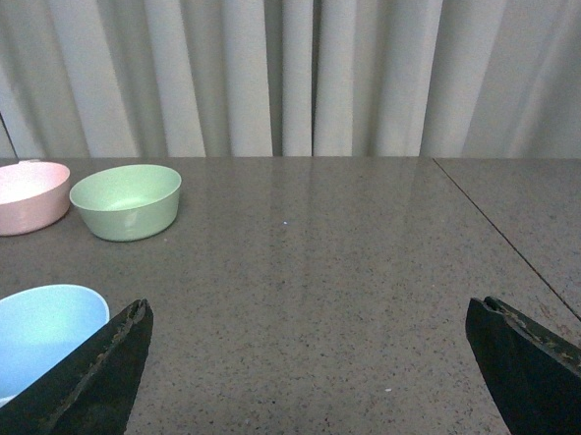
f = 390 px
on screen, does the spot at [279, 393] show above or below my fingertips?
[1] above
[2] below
[2]
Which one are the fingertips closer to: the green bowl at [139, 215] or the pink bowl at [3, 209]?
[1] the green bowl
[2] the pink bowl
[1]
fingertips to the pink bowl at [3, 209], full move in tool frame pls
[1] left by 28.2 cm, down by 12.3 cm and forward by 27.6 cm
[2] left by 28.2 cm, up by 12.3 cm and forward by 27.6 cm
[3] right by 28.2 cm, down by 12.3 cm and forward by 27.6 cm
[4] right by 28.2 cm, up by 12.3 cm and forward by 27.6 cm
[1]
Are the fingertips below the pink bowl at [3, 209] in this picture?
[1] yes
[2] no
[1]
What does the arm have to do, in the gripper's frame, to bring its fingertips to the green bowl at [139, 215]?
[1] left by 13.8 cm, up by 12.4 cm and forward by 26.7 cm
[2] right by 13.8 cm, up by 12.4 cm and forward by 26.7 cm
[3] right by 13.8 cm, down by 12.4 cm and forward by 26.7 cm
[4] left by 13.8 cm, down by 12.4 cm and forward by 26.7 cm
[4]
